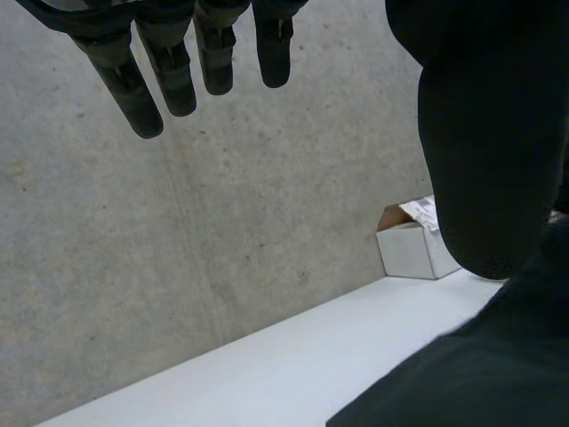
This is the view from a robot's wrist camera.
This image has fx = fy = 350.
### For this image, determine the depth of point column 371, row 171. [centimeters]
The depth is 89.0 centimeters.

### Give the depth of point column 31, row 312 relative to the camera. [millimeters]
I'd estimate 564 millimeters.

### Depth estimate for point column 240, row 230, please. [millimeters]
Point column 240, row 230 sits about 728 millimeters away.

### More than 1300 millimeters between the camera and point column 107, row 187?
no

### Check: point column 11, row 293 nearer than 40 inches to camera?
yes

